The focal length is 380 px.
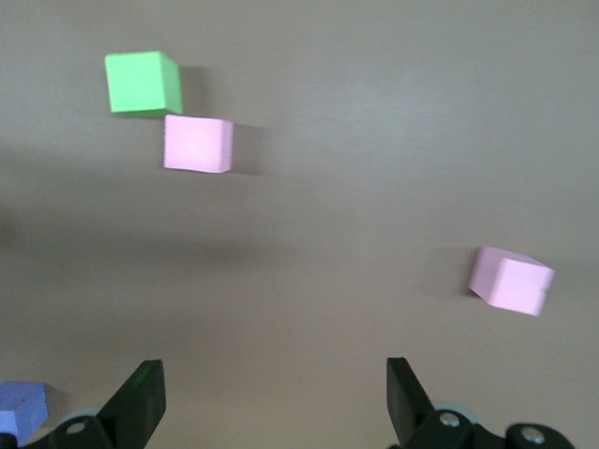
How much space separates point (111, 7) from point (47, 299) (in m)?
0.39

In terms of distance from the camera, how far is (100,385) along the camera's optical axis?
55.2cm

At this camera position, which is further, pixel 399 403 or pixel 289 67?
pixel 289 67

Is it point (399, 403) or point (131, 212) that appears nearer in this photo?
point (399, 403)

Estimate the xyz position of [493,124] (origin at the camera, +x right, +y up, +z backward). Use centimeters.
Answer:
(24.3, 12.5, -46.9)

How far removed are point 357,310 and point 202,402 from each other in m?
0.27

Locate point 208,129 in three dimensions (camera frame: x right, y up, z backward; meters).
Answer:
(-0.100, 0.105, -0.419)

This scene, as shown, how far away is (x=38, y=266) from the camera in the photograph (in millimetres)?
516

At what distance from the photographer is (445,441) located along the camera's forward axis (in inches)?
3.73

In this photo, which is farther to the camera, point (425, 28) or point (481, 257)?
point (481, 257)

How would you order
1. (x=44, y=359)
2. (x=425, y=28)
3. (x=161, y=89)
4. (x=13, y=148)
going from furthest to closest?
(x=44, y=359) → (x=13, y=148) → (x=425, y=28) → (x=161, y=89)

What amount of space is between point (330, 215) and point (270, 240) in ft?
0.28

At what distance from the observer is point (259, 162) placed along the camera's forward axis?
483 millimetres

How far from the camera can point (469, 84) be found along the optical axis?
18.08 inches

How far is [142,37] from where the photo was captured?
0.46 m

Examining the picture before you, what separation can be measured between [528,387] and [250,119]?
1.785 ft

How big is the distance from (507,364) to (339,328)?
0.818 ft

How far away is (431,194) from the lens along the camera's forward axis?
488 millimetres

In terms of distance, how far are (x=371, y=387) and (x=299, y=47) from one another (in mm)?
472

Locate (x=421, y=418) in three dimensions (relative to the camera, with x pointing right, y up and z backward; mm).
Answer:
(37, -59, -113)

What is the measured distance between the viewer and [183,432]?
22.27 inches

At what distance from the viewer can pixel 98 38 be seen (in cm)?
45.6

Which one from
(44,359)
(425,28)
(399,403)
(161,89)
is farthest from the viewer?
(44,359)
